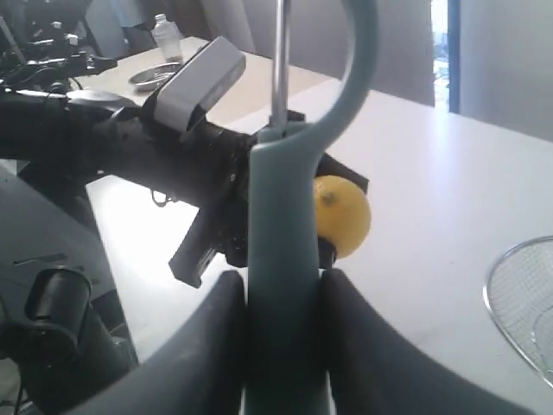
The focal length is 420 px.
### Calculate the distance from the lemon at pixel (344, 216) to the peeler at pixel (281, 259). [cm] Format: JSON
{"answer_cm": 17.3}

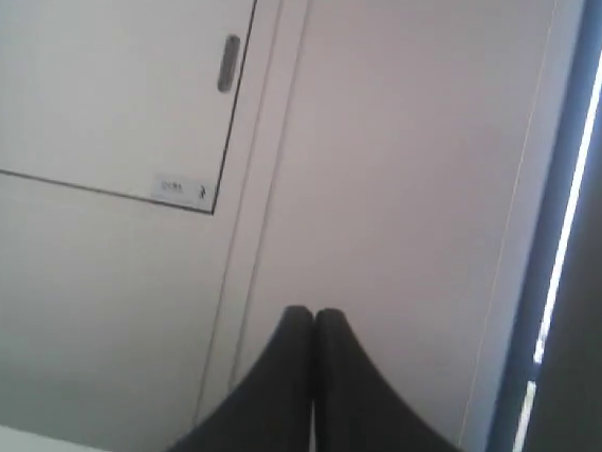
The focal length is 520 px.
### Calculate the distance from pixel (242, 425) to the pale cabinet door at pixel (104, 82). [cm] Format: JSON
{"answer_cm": 119.5}

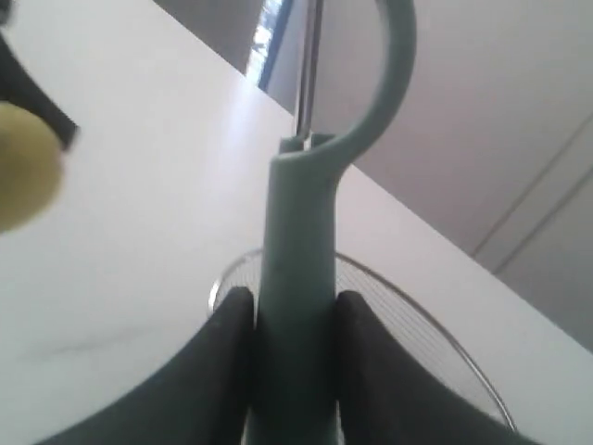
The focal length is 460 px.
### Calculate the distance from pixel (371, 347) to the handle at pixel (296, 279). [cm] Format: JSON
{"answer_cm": 2.7}

